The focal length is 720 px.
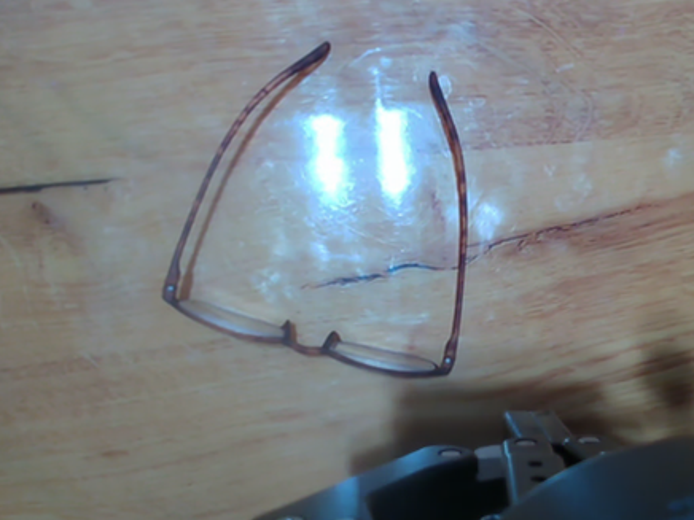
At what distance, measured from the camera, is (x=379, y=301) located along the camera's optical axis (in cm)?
34.1

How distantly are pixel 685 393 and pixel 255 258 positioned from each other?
0.214 m

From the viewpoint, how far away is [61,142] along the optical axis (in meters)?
0.352

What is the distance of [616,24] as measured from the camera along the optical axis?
1.094 feet

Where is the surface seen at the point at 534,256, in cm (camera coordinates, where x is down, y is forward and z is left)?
(-0.2, 33.6, -8.9)

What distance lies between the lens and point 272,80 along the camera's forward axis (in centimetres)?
34.4

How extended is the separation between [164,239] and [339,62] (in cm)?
11.7

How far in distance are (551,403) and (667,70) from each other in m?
0.167

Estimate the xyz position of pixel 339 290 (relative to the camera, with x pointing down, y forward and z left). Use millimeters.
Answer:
(14, 343, 3)

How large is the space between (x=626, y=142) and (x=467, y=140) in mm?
76

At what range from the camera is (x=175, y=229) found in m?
0.348

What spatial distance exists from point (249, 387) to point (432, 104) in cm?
16.0

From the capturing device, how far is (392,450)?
341 mm

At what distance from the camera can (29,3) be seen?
0.353 meters

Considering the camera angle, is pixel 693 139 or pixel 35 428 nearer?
pixel 693 139

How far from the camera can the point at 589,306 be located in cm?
33.4

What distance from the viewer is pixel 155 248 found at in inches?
13.72

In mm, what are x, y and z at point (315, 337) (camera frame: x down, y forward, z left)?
(37, 344, 15)

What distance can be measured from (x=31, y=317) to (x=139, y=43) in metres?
0.138
